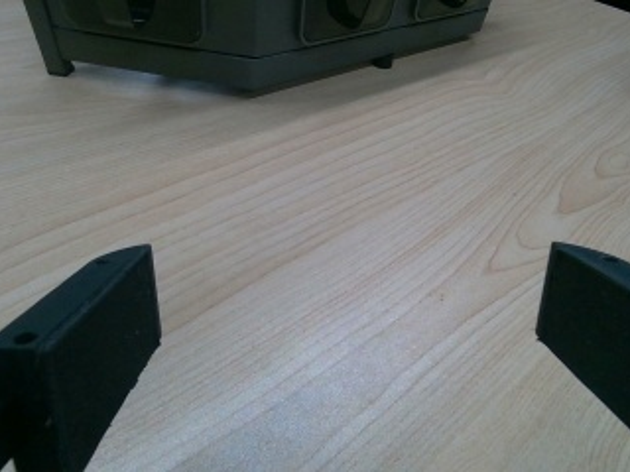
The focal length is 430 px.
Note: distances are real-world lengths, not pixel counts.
The straight-line distance between point [174, 382] and point [142, 144] is 13.8 centimetres.
The straight-line distance between point [81, 337] and point [197, 368] is 7.9 centimetres.
The straight-line distance between point [296, 77] and point [337, 99] is 3.2 centimetres.
Between point [197, 368] and point [81, 337], the object deeper in the scene is point [197, 368].
